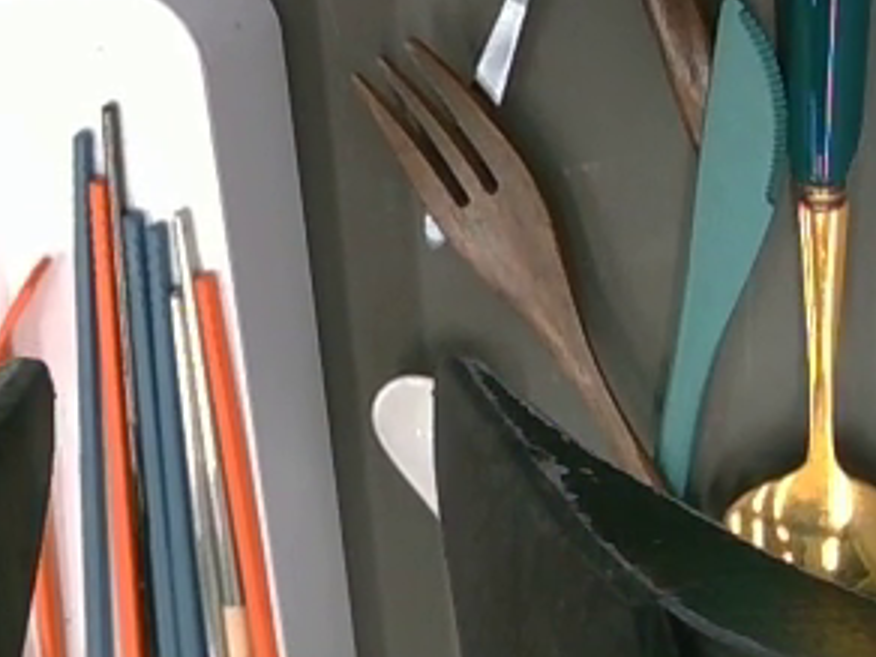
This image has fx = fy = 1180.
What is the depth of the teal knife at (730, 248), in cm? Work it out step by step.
True span ≈ 1.3 cm
Edge pixels: (687, 242), (758, 253)
Apparent span = √((758 − 687)² + (253 − 242)²) = 72 px
Depth = focal length × true span ÷ apparent span = 1180 × 1.3 ÷ 72 = 21.3 cm
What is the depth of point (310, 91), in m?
0.250
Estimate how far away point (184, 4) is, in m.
0.220
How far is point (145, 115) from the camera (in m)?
0.265
